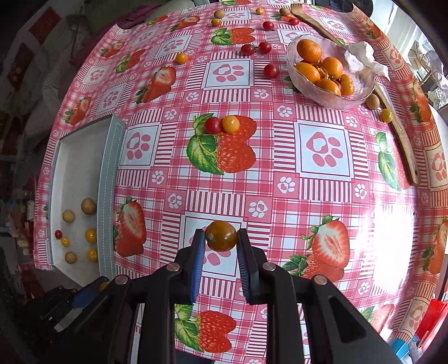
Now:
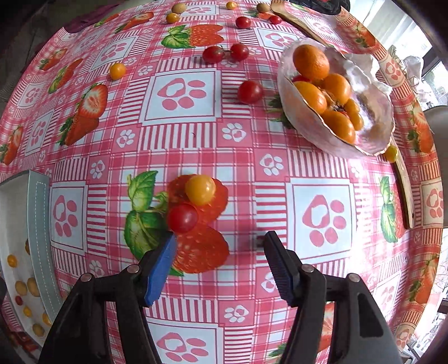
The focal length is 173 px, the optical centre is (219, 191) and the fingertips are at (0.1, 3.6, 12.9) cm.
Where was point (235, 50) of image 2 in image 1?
[262, 46]
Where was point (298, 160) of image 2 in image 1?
[303, 110]
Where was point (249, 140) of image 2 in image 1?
[270, 98]
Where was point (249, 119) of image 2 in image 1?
[271, 87]
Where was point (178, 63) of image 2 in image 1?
[225, 55]
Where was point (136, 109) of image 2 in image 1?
[198, 81]
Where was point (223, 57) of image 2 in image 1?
[254, 51]
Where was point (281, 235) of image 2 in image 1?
[291, 152]
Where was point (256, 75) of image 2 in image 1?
[277, 62]
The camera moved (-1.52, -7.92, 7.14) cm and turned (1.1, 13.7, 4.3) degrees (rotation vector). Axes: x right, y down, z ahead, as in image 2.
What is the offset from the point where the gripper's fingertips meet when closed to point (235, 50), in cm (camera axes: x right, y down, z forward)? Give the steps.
Match in image 1: (262, 46)
Lens distortion: too large to triangulate
Estimated depth ≈ 13.9 cm
Right of the camera ≈ 1.7 cm
Down from the camera ≈ -15.1 cm
Offset = (right, down, depth) - fingertips = (1.7, -15.1, 13.9) - (0.1, 3.6, 12.9) = (1.6, -18.7, 1.0) cm
If I closed now, would that point be between the fingertips? no
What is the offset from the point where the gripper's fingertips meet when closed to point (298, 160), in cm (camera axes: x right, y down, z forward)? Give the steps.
Match in image 1: (303, 110)
Lens distortion: too large to triangulate
Estimated depth ≈ 13.5 cm
Right of the camera ≈ 6.8 cm
Down from the camera ≈ -2.6 cm
Offset = (right, down, depth) - fingertips = (6.8, -2.6, 13.5) - (0.1, 3.6, 12.9) = (6.7, -6.2, 0.6) cm
If I closed now, would that point be between the fingertips? no
